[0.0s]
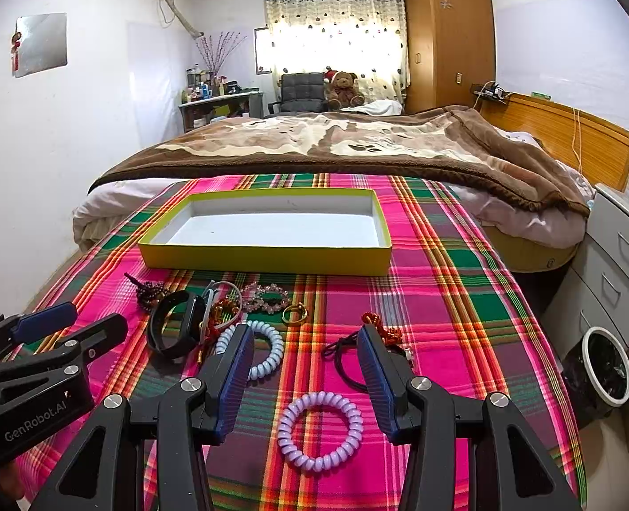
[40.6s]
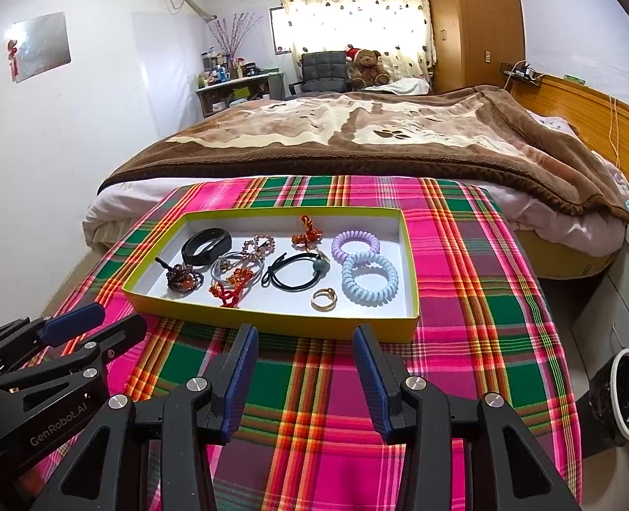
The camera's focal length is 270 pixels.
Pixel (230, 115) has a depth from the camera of 1.2 m.
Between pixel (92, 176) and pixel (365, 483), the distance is 1.8 m.
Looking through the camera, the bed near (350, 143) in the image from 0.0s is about 1.0 m away.
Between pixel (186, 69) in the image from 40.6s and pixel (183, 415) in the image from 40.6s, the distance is 2.7 m.
